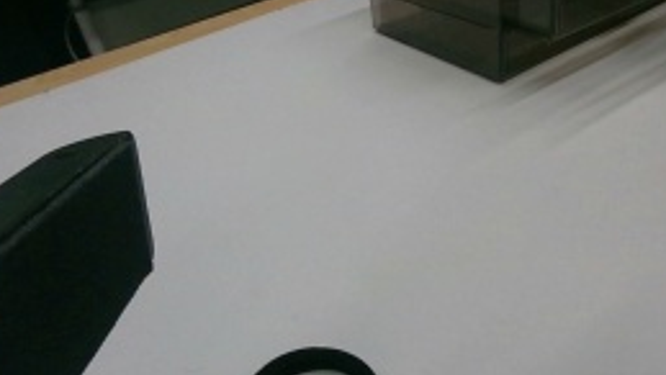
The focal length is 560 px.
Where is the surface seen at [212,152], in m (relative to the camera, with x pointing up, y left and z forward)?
(0.020, 0.067, 0.322)

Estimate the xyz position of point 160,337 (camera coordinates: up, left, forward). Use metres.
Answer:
(-0.056, 0.064, 0.218)

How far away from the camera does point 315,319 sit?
0.212m

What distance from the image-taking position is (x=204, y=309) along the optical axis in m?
0.226

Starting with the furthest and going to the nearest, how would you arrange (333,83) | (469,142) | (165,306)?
1. (333,83)
2. (469,142)
3. (165,306)

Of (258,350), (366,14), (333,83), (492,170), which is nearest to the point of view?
(258,350)

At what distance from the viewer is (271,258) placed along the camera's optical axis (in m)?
0.243

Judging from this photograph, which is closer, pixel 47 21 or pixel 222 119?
pixel 222 119

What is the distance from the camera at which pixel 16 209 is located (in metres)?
0.071

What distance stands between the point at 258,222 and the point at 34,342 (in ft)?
0.641

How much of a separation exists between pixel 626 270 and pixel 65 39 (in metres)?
1.747

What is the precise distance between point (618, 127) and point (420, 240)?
0.134 metres

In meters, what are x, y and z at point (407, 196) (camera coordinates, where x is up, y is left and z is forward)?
(-0.004, -0.036, 0.263)

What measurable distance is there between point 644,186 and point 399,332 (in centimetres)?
13.5

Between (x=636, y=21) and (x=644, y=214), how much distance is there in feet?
0.733

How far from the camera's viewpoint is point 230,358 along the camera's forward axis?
0.205 metres

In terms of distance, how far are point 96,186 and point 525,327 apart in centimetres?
15.9

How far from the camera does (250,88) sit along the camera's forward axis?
383 mm

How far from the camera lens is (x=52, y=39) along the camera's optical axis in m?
1.641

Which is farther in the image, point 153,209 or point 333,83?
point 333,83

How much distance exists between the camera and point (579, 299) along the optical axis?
0.198m

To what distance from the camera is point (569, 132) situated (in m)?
0.285

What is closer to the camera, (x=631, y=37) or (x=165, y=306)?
(x=165, y=306)
